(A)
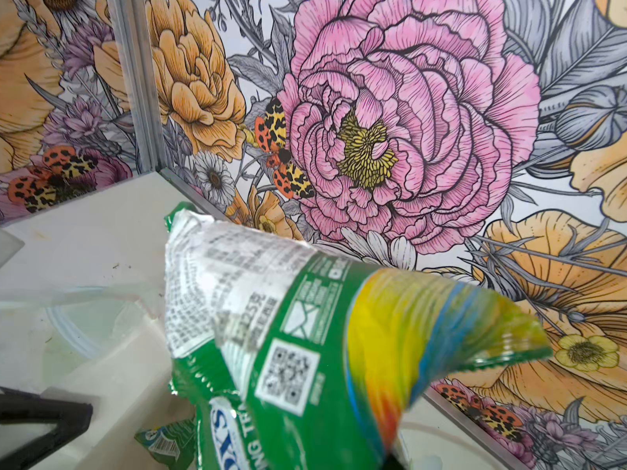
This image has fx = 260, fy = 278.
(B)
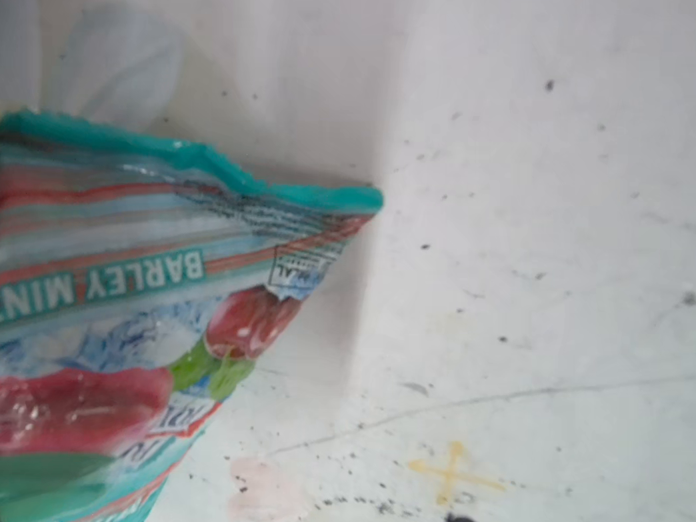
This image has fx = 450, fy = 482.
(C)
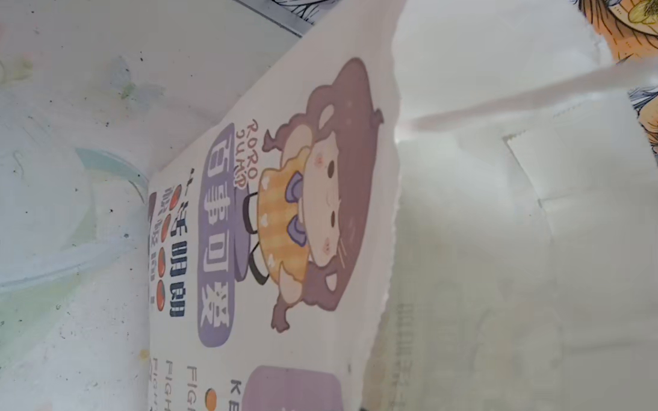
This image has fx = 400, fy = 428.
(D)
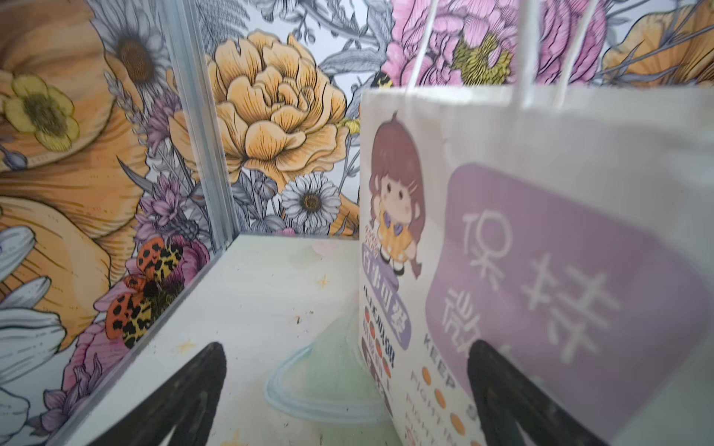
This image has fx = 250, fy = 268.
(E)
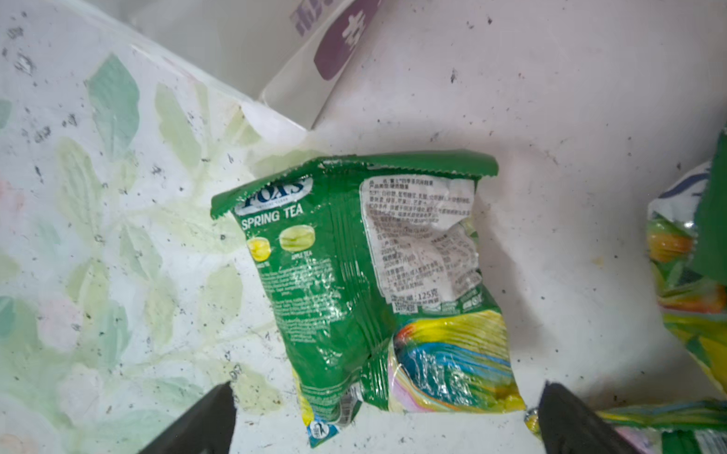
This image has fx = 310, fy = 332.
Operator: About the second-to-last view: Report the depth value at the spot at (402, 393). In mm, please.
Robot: Roughly 186mm from the viewpoint.
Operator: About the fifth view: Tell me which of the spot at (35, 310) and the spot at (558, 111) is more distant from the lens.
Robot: It would be the spot at (35, 310).
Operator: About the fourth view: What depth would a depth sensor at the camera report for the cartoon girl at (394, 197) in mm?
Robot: It's roughly 154mm from the lens.
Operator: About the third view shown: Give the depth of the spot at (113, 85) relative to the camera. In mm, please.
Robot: 327mm from the camera.
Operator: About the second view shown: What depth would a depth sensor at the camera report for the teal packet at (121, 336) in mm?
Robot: Somewhere near 73mm.
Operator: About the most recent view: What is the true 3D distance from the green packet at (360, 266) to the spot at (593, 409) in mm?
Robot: They're about 175mm apart.
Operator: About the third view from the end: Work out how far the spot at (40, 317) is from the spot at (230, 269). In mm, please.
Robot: Close to 177mm.
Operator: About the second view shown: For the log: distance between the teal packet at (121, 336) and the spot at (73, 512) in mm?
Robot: It comes to 40mm.
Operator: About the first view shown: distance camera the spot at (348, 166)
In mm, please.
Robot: Estimated at 402mm.
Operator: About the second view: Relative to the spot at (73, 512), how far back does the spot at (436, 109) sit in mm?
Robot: Estimated 27mm.
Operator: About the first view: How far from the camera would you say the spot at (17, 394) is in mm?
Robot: Its depth is about 137mm.
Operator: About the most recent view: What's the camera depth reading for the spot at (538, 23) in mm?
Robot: Close to 152mm.
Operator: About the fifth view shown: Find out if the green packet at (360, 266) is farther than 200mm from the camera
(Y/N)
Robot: N
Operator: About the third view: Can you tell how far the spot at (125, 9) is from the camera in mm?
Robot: Its depth is about 348mm.
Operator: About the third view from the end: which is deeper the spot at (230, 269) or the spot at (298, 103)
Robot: the spot at (230, 269)
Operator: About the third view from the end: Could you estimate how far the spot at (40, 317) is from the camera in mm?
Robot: Close to 265mm.
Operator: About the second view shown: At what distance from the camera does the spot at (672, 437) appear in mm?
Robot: Its depth is about 134mm.
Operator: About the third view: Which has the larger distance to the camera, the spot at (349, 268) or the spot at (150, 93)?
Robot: Farther: the spot at (150, 93)
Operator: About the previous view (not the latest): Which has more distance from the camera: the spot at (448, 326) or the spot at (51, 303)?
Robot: The spot at (51, 303) is further away.
